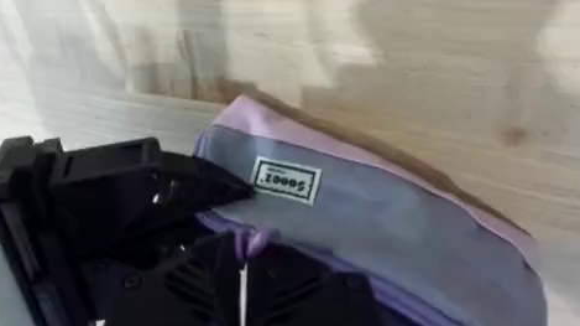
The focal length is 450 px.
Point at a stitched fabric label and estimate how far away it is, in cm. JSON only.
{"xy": [281, 179], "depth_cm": 25.5}
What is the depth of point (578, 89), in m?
0.229
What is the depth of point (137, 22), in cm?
30.3
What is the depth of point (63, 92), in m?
0.358
